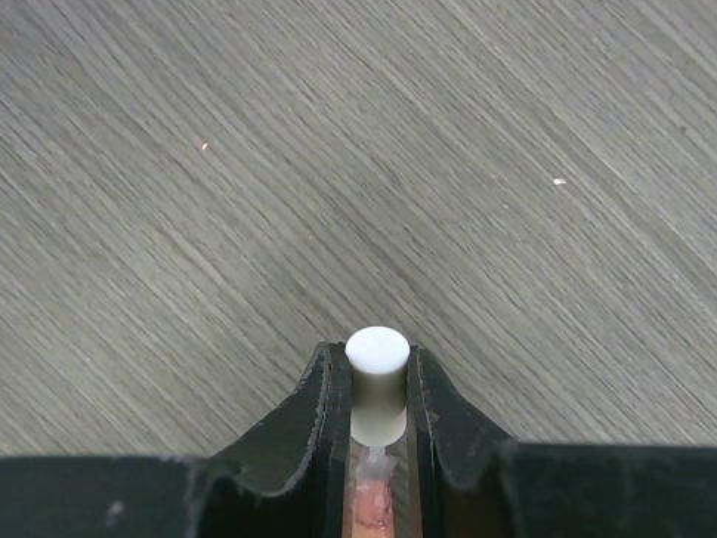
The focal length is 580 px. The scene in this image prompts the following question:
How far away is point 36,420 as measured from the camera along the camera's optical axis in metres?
0.182

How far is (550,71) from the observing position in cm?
18.4

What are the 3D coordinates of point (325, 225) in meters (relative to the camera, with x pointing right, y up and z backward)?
(-0.010, 0.013, -0.183)

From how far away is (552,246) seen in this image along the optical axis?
0.180m

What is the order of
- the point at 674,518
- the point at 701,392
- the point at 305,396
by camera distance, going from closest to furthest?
the point at 674,518
the point at 305,396
the point at 701,392

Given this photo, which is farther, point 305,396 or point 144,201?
point 144,201

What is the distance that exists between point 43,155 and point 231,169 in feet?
0.194

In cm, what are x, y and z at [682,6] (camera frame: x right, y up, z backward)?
(10.5, 8.5, -18.4)

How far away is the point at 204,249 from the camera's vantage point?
0.184 meters

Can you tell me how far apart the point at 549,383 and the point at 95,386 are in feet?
0.462

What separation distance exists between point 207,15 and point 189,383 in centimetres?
11.6

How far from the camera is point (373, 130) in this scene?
185 millimetres

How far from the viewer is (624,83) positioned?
0.183m

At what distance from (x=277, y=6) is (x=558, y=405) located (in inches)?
6.06

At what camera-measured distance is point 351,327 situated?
0.591 ft

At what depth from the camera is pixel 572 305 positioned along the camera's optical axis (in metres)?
0.178

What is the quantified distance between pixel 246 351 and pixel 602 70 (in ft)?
0.471

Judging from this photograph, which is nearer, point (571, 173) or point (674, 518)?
point (674, 518)

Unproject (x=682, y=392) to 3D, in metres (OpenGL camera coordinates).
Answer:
(0.102, -0.039, -0.175)

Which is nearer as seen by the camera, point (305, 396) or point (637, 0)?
point (305, 396)

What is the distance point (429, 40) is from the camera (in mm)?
186

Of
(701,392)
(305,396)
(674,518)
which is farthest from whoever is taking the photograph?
(701,392)

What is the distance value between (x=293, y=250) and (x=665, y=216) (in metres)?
0.118
